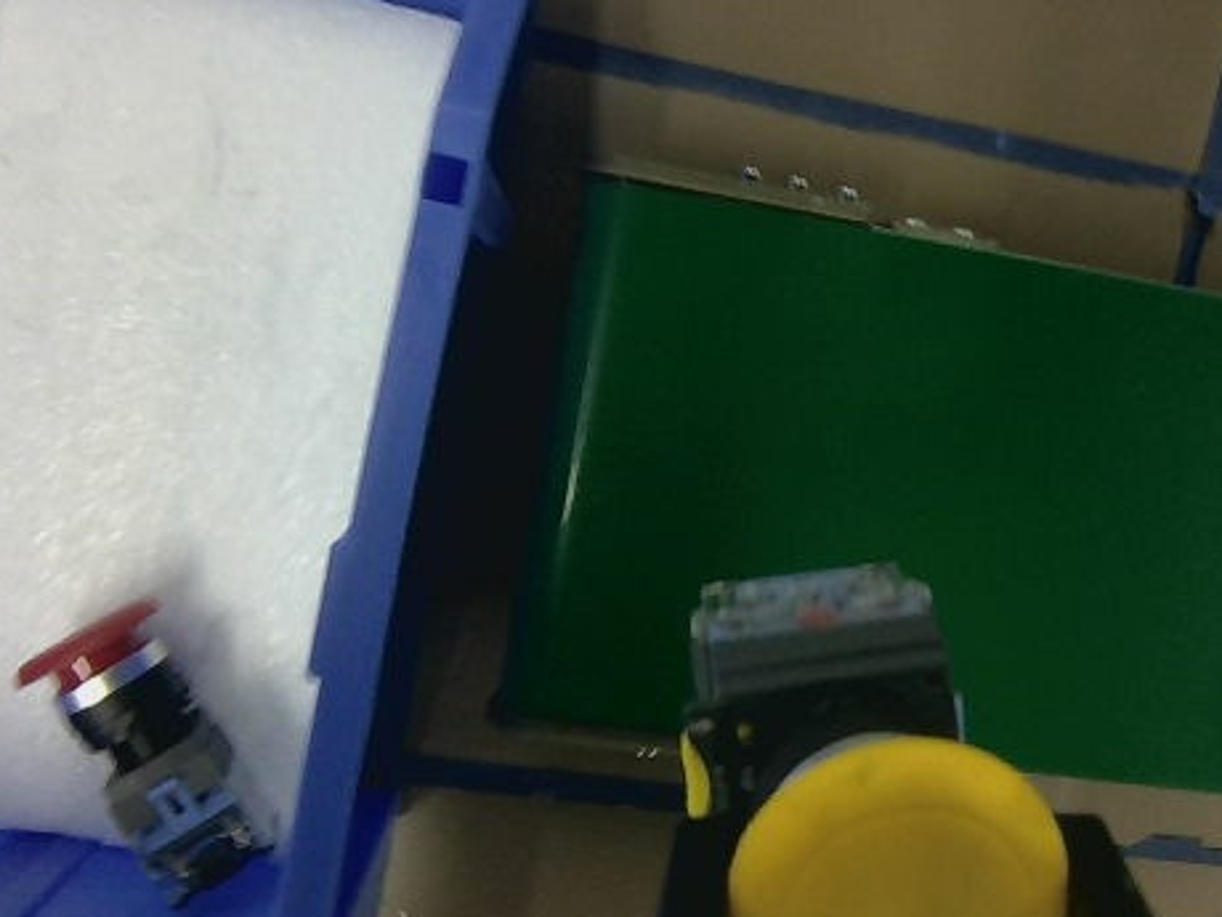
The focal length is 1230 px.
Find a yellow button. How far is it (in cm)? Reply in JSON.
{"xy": [899, 883], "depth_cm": 13.0}
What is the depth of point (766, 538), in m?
0.314
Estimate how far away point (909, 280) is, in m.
0.315
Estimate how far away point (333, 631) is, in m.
0.240
